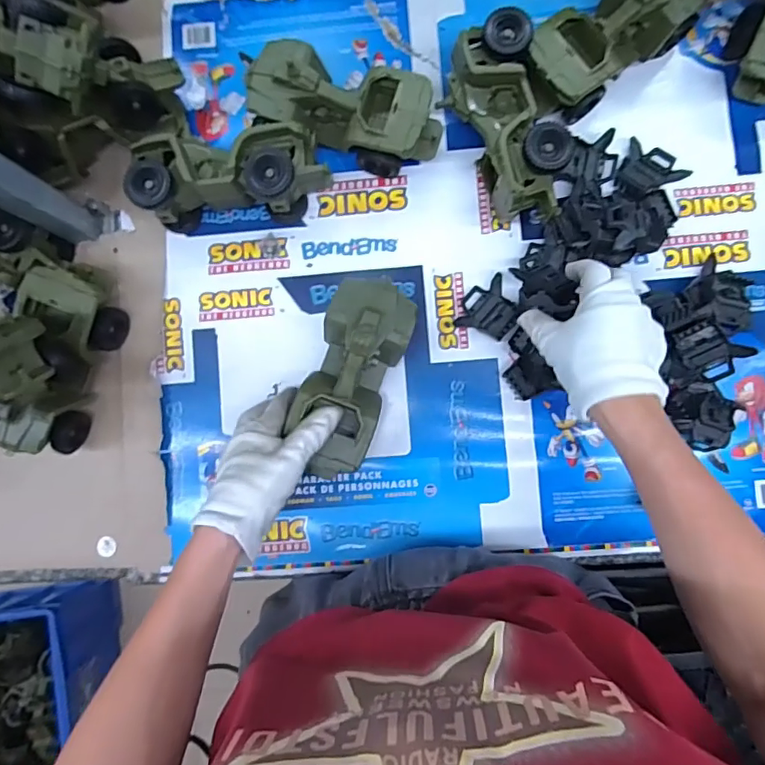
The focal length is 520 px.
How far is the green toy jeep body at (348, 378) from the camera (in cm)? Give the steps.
Edges: (386, 280), (311, 475)
Actual span ≈ 19.5 cm
Apparent span = √((386 - 311)² + (475 - 280)²) = 209 px
Depth = focal length × actual span / apparent span = 520 × 19.5 / 209 = 48.5 cm
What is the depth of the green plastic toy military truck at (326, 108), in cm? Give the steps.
Edges: (245, 82), (441, 136)
Actual span ≈ 20.2 cm
Apparent span = √((441 - 245)² + (136 - 82)²) = 203 px
Depth = focal length × actual span / apparent span = 520 × 20.2 / 203 = 51.7 cm
